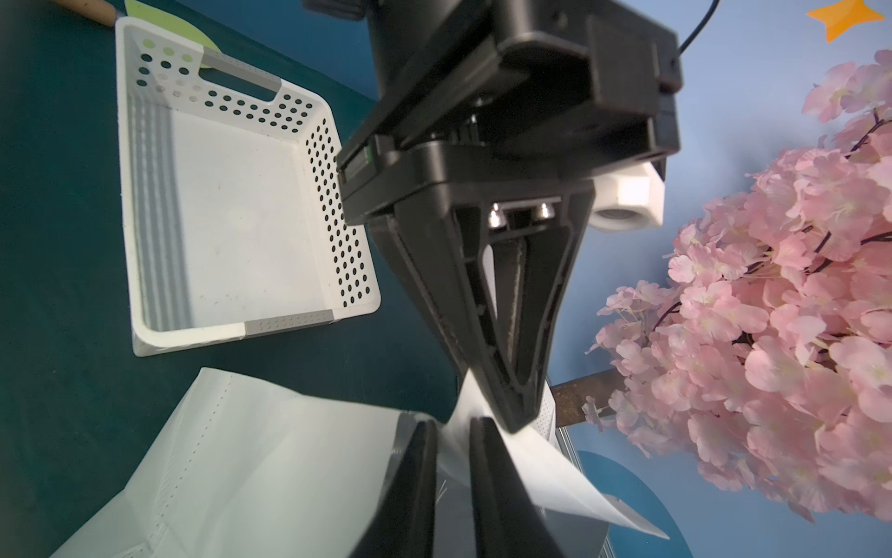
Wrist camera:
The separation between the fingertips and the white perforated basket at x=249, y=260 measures 36.3 centimeters.
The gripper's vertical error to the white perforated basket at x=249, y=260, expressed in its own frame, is 7.2 centimeters down.
